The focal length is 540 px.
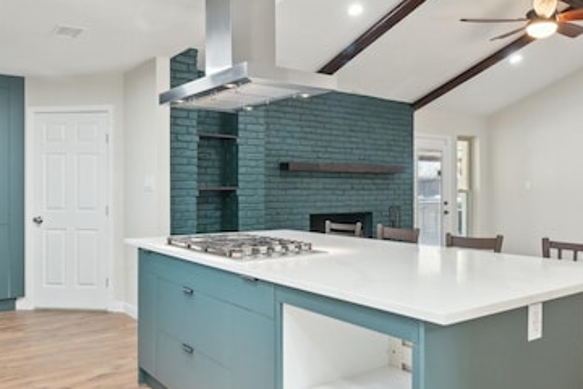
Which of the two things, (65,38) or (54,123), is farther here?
(54,123)

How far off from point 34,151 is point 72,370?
107 inches

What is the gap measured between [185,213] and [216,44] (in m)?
2.38

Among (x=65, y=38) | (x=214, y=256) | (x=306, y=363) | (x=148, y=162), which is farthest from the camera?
(x=148, y=162)

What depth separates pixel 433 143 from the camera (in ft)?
27.1

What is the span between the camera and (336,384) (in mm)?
2167

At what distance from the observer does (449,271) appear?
6.87 ft

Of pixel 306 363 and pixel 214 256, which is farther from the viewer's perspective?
pixel 214 256

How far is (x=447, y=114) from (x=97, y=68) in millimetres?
5279

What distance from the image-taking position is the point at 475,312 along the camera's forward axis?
1484 millimetres

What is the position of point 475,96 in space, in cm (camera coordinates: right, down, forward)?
(276, -147, 790)

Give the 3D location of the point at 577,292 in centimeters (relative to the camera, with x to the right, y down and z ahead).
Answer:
(100, 34, 184)

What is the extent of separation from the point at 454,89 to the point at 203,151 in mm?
3895

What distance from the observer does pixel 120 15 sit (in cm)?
377

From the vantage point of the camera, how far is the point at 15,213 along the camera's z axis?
5633 millimetres

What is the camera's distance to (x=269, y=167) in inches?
255

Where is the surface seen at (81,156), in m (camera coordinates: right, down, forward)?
(-2.11, -0.39, 5.63)

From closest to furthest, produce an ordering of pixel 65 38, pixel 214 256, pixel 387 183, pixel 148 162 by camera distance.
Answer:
pixel 214 256, pixel 65 38, pixel 148 162, pixel 387 183

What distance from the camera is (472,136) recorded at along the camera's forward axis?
341 inches

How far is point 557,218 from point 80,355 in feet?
21.6

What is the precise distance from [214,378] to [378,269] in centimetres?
100

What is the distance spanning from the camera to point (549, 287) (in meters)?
1.74

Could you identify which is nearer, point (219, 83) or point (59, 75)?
point (219, 83)
